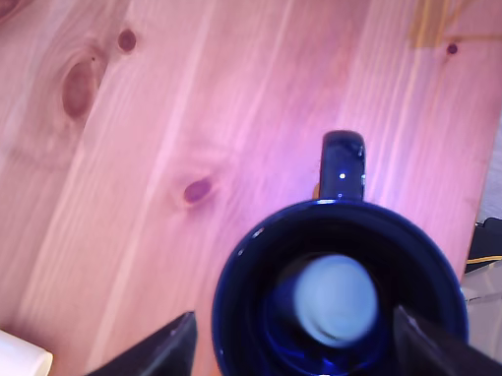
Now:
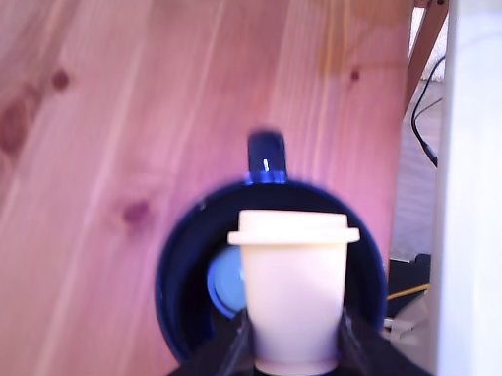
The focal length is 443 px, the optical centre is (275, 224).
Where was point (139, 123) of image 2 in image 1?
[206, 93]
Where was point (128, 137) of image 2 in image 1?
[194, 108]
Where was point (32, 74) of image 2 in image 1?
[100, 31]
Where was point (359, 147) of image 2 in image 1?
[447, 134]
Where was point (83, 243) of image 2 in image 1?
[144, 219]
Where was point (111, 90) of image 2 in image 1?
[179, 53]
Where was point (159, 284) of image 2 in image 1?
[218, 305]
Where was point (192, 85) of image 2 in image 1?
[265, 51]
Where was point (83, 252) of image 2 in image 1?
[143, 228]
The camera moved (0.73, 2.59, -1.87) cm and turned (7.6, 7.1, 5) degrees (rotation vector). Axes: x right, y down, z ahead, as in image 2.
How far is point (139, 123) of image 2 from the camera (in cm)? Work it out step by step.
Same point in image 1: (206, 93)
Lens distortion: small
Without the rotation = (206, 93) rotated by (-7.6, -7.1, -5) degrees = (143, 161)
Disparity in y = 161 - 123 = 38 px
Pixels from centre = 161 - 224 = -63 px
Depth = (focal length × move down - pixels from centre × move ahead) / disparity = (443 × 2.59 - (-63) × (-1.87)) / 38 = (1147.37 - 117.81) / 38 = 1029.56 / 38 = 27.1 cm
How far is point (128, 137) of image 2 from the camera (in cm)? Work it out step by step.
Same point in image 1: (194, 108)
Lens distortion: small
Without the rotation = (194, 108) rotated by (-7.6, -7.1, -5) degrees = (131, 176)
Disparity in y = 176 - 137 = 39 px
Pixels from centre = 176 - 224 = -48 px
Depth = (focal length × move down - pixels from centre × move ahead) / disparity = (443 × 2.59 - (-48) × (-1.87)) / 39 = (1147.37 - 89.76) / 39 = 1057.61 / 39 = 27.1 cm
